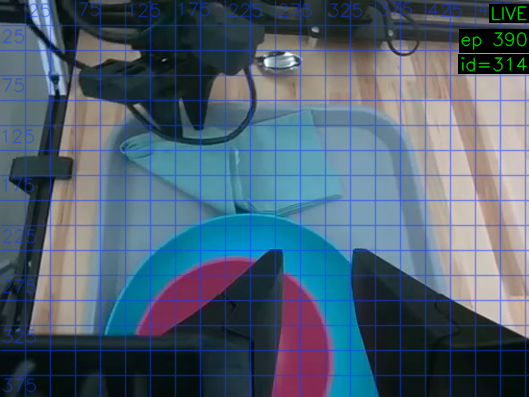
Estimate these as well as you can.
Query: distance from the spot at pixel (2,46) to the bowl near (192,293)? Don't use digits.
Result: one hundred sixty-eight centimetres
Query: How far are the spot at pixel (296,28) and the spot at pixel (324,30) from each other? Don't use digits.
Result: four centimetres
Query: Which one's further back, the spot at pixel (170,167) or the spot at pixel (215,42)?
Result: the spot at pixel (170,167)
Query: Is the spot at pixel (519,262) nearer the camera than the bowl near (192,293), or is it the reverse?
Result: the bowl near (192,293)
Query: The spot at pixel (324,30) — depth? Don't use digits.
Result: forty-eight centimetres
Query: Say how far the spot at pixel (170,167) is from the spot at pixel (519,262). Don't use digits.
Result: forty-two centimetres
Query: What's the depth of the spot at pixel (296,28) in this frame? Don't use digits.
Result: fifty centimetres
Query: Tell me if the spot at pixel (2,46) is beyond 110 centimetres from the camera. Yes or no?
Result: yes
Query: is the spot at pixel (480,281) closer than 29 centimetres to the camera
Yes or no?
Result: no
